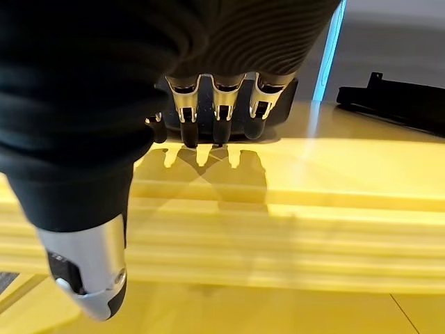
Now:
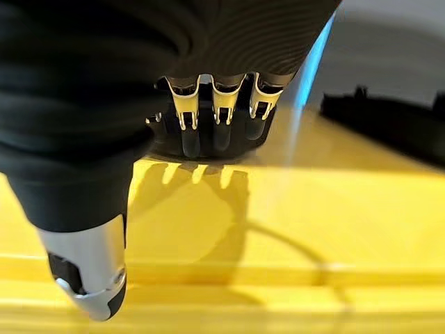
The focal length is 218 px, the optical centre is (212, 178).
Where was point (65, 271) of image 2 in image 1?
on the gripper
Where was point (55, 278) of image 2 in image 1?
on the gripper
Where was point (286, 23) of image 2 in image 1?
on the gripper
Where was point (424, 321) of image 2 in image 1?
[440, 238]
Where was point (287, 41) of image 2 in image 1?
on the gripper
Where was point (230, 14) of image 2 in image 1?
on the gripper
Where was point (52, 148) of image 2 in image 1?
on the gripper
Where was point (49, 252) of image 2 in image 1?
on the gripper
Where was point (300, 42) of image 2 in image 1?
on the gripper
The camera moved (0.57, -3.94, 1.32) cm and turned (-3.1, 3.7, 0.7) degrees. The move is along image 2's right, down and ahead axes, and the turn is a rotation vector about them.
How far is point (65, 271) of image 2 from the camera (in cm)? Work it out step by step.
Match in image 1: it moves with the camera, so can't triangulate
Estimated depth ≈ 5.9 cm
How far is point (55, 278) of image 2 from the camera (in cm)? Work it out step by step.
Match in image 1: it moves with the camera, so can't triangulate
Estimated depth ≈ 6.0 cm
